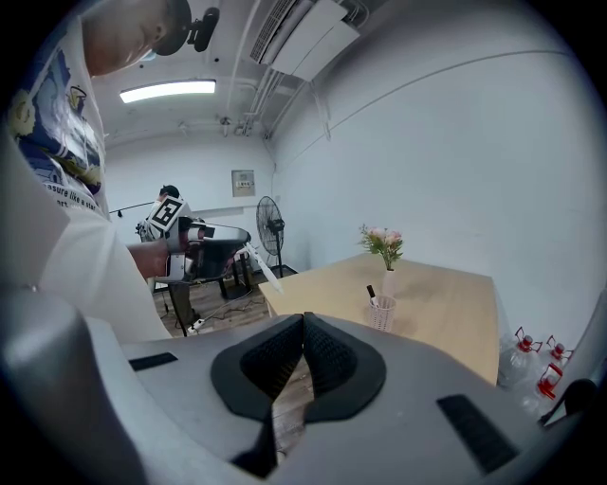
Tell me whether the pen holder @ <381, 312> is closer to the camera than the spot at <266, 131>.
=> Yep
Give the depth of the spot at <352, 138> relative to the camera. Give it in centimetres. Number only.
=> 120.4
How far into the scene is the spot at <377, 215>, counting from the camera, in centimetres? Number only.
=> 115.1
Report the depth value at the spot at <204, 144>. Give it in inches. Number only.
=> 83.7
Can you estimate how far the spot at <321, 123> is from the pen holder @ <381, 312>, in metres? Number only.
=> 2.049
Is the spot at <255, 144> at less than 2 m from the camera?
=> Nope
